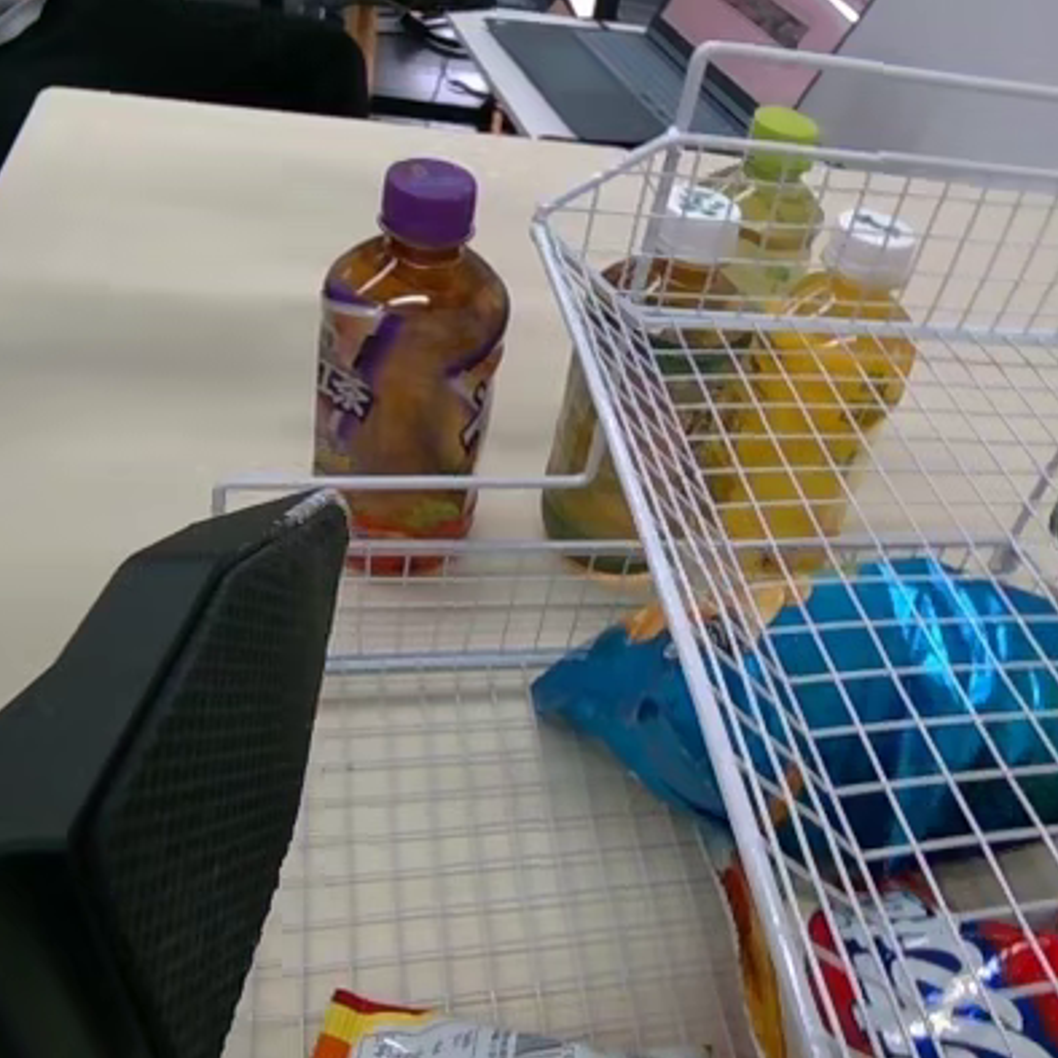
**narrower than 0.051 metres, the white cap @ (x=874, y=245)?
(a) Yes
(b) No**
(a) Yes

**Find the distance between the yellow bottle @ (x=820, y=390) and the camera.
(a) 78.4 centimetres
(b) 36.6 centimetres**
(b) 36.6 centimetres

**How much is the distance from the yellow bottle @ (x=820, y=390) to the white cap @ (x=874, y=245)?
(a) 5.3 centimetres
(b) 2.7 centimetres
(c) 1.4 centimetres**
(a) 5.3 centimetres

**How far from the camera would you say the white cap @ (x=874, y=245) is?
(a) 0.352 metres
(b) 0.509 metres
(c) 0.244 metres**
(a) 0.352 metres

